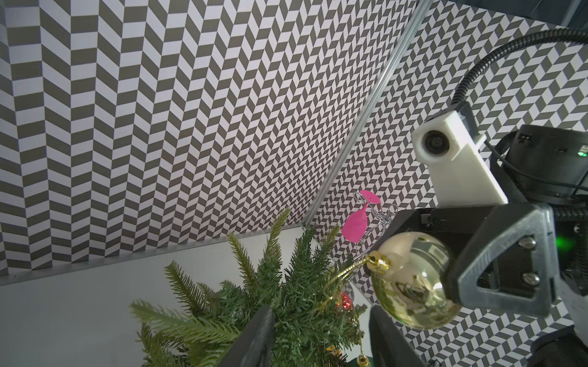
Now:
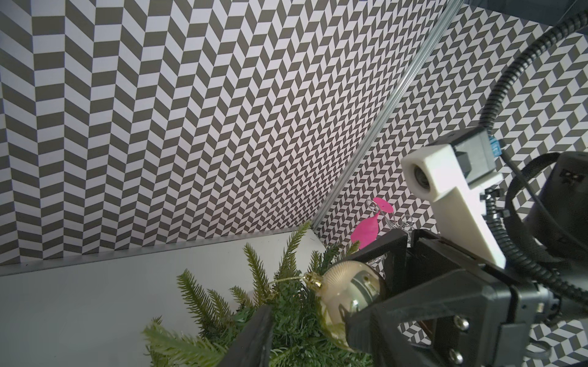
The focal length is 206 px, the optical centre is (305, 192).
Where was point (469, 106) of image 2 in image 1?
[446, 97]
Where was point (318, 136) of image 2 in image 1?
[303, 133]
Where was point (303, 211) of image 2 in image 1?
[294, 209]
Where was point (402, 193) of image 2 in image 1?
[389, 184]
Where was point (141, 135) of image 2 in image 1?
[124, 140]
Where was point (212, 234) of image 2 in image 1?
[203, 236]
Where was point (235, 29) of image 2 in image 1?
[211, 32]
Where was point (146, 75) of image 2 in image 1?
[125, 81]
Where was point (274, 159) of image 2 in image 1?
[261, 158]
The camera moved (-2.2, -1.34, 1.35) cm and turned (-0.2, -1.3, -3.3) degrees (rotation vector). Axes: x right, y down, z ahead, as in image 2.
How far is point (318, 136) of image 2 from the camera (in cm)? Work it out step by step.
In image 1: (303, 133)
Lens distortion: small
Corrected for the turn = (303, 133) rotated by (0.2, 1.3, 3.3) degrees = (311, 132)
Disparity in x = 311 - 318 = -7 px, too small to triangulate
Estimated depth: about 63.9 cm
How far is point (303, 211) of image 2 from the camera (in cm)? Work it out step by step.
In image 1: (294, 209)
Lens distortion: small
Corrected for the turn = (294, 209) rotated by (0.2, 1.3, 3.3) degrees = (298, 208)
Disparity in x = 298 - 303 = -5 px, too small to triangulate
Estimated depth: about 86.1 cm
